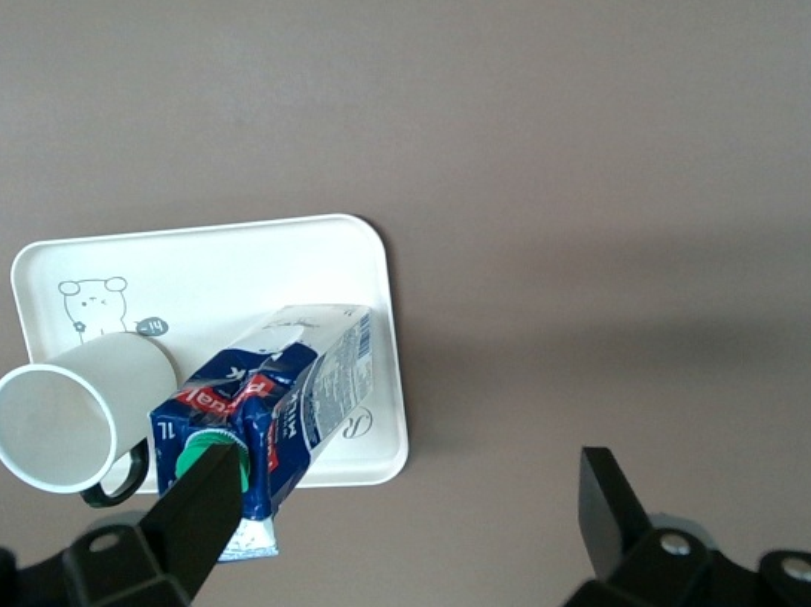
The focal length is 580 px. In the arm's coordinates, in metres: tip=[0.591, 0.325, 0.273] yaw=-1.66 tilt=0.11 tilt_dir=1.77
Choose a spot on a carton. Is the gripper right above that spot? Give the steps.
Carton: at (279, 408)
Where the gripper would land: (474, 277)
Gap right in the picture ~ -0.088 m
Gap up in the picture ~ -0.035 m
Picture right, in the arm's axes = (cos(yaw), sin(yaw)) = (cos(-1.66), sin(-1.66)) = (-0.089, -0.996)
Picture up, in the arm's axes = (-sin(yaw), cos(yaw)) = (0.996, -0.089)
Move = gap right * picture right + gap up * picture up = -0.088 * (-0.089, -0.996) + (-0.035) * (0.996, -0.089) = (-0.027, 0.091) m
Target = tip + move = (0.591, 0.325) + (-0.027, 0.091) = (0.564, 0.416) m
Length of the move = sqrt((-0.027)**2 + 0.091**2) = 0.095 m
Lined up (within 0.02 m)? 0.095 >= 0.02, so no
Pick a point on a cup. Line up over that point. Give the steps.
Cup: at (66, 414)
Where the gripper would land: (474, 277)
Gap right in the picture ~ -0.323 m
Gap up in the picture ~ -0.105 m
Picture right, in the arm's axes = (cos(yaw), sin(yaw)) = (cos(-1.66), sin(-1.66)) = (-0.089, -0.996)
Picture up, in the arm's axes = (-sin(yaw), cos(yaw)) = (0.996, -0.089)
Move = gap right * picture right + gap up * picture up = -0.323 * (-0.089, -0.996) + (-0.105) * (0.996, -0.089) = (-0.076, 0.331) m
Target = tip + move = (0.591, 0.325) + (-0.076, 0.331) = (0.515, 0.656) m
Length of the move = sqrt((-0.076)**2 + 0.331**2) = 0.340 m
Lined up to begin with (within 0.02 m)? 0.340 >= 0.02, so no
